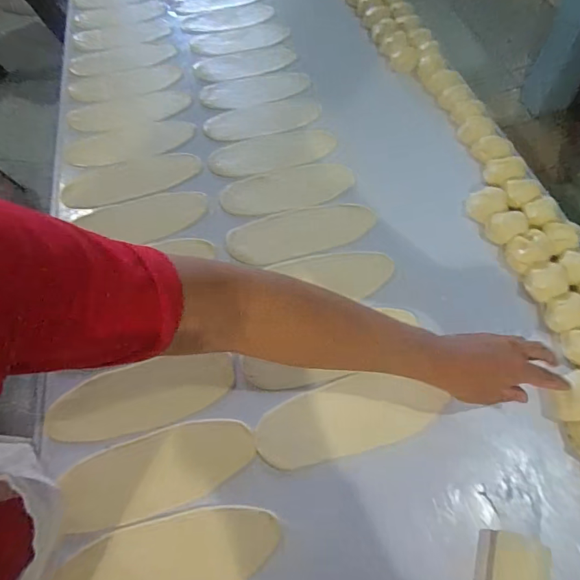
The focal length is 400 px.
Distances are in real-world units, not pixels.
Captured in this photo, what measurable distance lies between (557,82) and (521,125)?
0.778ft

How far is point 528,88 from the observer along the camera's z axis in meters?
1.81

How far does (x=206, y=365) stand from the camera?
55.4 centimetres

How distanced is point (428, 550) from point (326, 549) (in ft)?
0.36

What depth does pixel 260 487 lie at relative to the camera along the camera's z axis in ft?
1.60

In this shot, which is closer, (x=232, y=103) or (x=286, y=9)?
(x=232, y=103)

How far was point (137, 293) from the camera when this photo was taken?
291mm

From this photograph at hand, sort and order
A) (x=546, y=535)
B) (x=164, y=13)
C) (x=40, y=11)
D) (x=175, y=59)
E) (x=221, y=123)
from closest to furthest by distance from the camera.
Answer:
(x=546, y=535) < (x=221, y=123) < (x=175, y=59) < (x=164, y=13) < (x=40, y=11)

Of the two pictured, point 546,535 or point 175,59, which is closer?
point 546,535

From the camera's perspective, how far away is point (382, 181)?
0.77 metres

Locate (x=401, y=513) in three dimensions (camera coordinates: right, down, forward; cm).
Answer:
(12.6, 24.6, 46.5)

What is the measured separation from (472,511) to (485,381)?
15.1 centimetres

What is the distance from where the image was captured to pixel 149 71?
2.882 feet

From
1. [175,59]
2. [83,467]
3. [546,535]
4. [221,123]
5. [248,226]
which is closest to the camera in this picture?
[546,535]

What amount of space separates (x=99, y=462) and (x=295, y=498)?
23.6cm

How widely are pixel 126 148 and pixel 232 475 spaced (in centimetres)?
60.2

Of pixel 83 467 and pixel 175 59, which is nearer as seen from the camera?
pixel 83 467

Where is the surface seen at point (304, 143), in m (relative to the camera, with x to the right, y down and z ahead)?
(0.029, -0.275, 0.731)

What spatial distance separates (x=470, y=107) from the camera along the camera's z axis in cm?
67.3

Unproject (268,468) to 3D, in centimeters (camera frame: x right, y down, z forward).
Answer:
(-2.3, 20.5, 49.7)

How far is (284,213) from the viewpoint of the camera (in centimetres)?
66.1

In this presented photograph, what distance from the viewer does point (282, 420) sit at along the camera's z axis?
1.702 ft

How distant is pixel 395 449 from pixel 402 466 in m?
0.02
